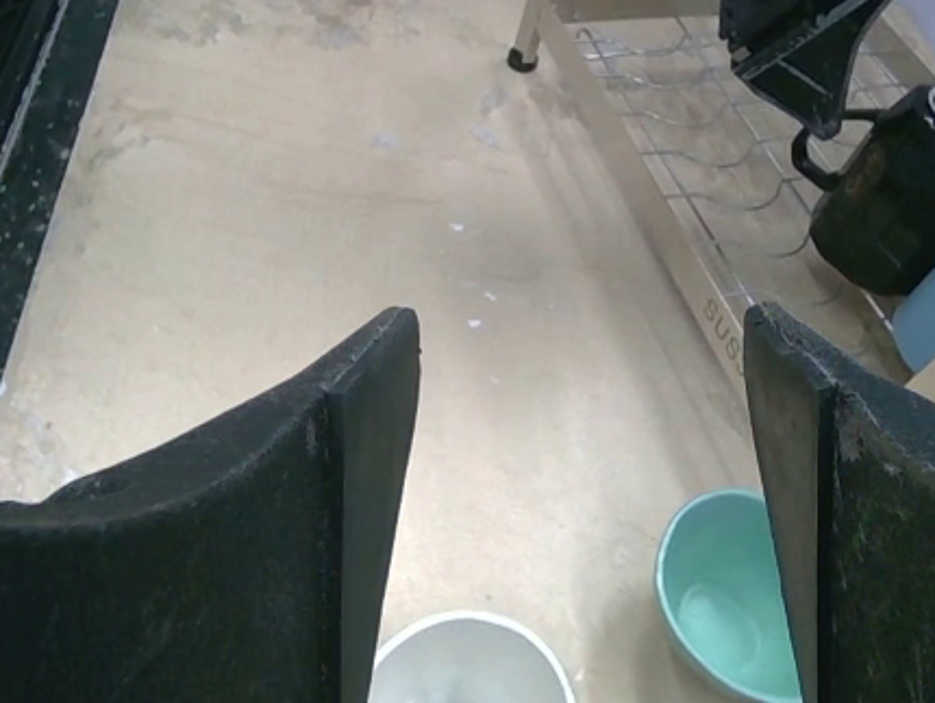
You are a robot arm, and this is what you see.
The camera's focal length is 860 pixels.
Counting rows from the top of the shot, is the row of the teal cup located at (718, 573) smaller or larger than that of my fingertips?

larger

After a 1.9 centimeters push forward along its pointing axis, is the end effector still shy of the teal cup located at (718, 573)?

yes

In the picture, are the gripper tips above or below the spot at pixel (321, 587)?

above

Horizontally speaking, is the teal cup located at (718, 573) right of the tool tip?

yes

